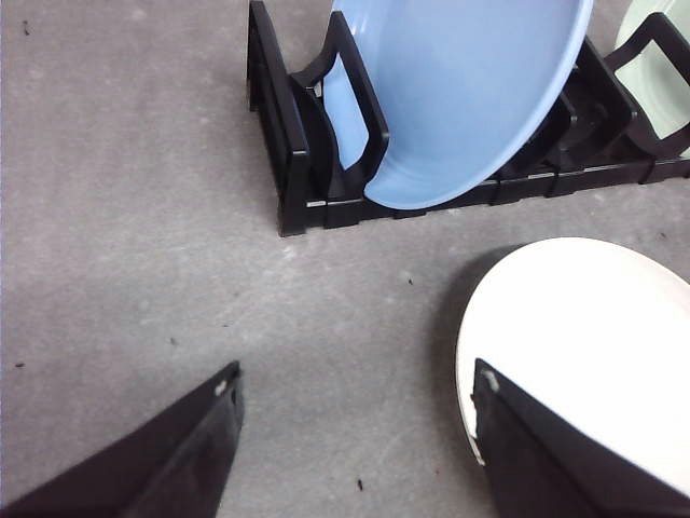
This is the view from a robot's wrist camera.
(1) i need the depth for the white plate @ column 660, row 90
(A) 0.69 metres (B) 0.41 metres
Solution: B
